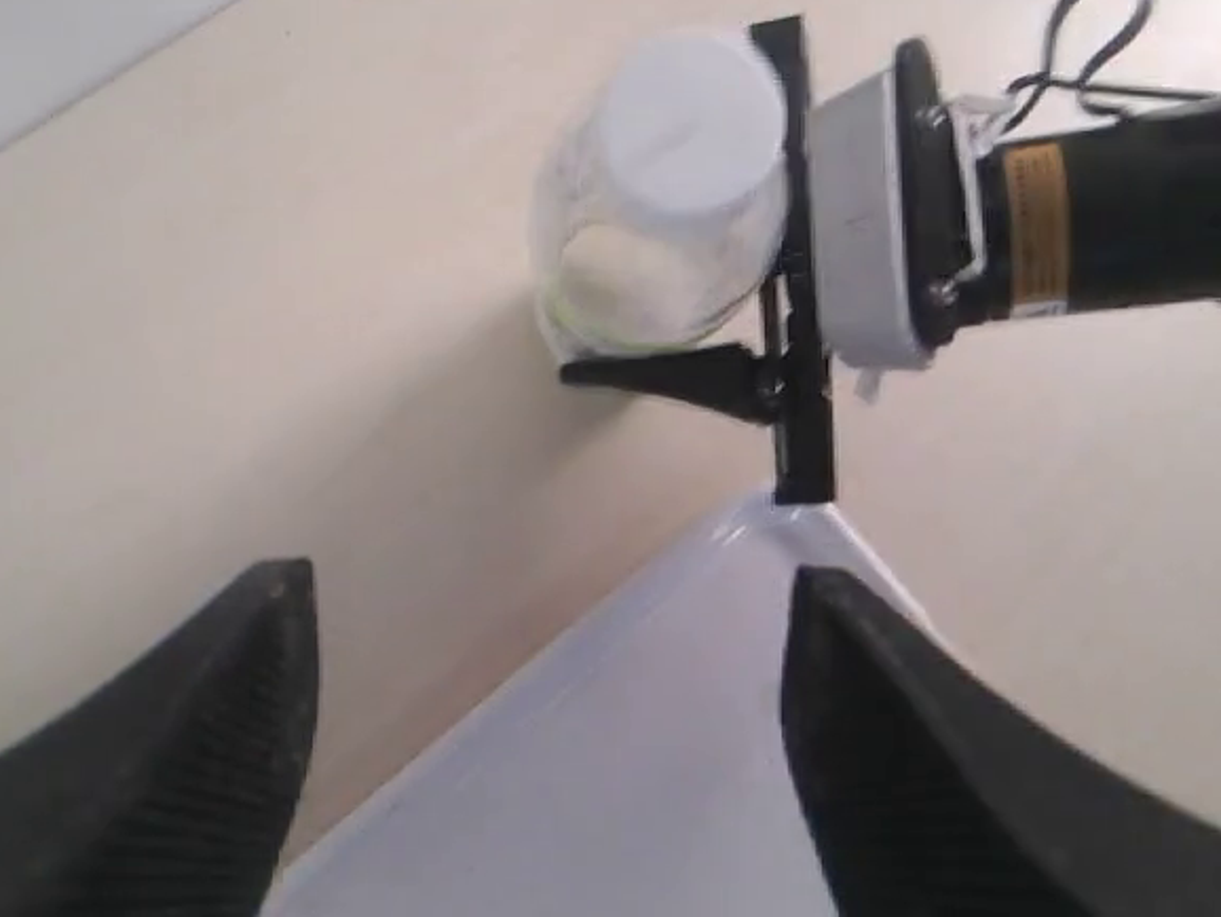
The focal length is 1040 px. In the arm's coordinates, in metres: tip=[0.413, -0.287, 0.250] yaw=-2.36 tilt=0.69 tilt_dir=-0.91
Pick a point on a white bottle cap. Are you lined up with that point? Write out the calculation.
White bottle cap: at (687, 178)
Spot straight below the gripper: (479, 691)
Gap right in the image ≈ 0.030 m
Gap up in the image ≈ 0.089 m
Image right, in the arm's axes = (cos(yaw), sin(yaw)) = (cos(-2.36), sin(-2.36)) = (-0.710, -0.704)
Image up, in the arm's axes = (-sin(yaw), cos(yaw)) = (0.704, -0.710)
Move = gap right * image right + gap up * image up = 0.030 * (-0.710, -0.704) + 0.089 * (0.704, -0.710) = (0.041, -0.084) m
Target = tip + move = (0.413, -0.287) + (0.041, -0.084) = (0.454, -0.371) m
Length of the move = sqrt(0.041^2 + (-0.084)^2) = 0.093 m
Lined up (within 0.02 m)? 0.093 >= 0.02, so no
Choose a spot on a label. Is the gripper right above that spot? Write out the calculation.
Label: at (1034, 167)
Spot straight below the gripper: (479, 691)
Gap right in the image ≈ 0.150 m
Gap up in the image ≈ 0.141 m
Image right, in the arm's axes = (cos(yaw), sin(yaw)) = (cos(-2.36), sin(-2.36)) = (-0.710, -0.704)
Image up, in the arm's axes = (-sin(yaw), cos(yaw)) = (0.704, -0.710)
Move = gap right * image right + gap up * image up = 0.150 * (-0.710, -0.704) + 0.141 * (0.704, -0.710) = (-0.007, -0.206) m
Target = tip + move = (0.413, -0.287) + (-0.007, -0.206) = (0.406, -0.493) m
Length of the move = sqrt((-0.007)^2 + (-0.206)^2) = 0.206 m
Lined up (within 0.02 m)? 0.206 >= 0.02, so no
